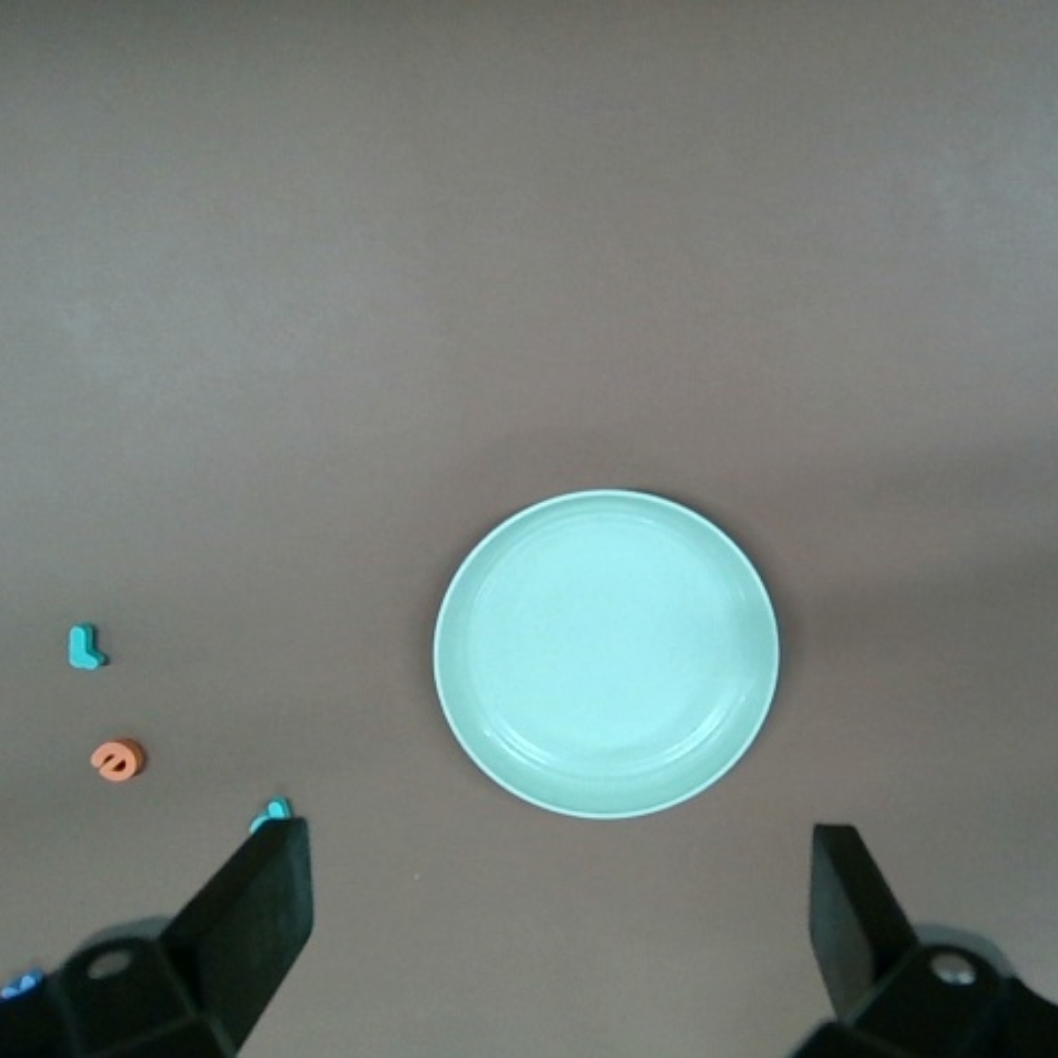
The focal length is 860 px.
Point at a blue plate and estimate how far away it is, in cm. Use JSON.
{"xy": [607, 655], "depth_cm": 51.2}
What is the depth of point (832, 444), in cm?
49.4
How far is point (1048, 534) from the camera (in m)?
0.506
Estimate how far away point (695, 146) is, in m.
0.461
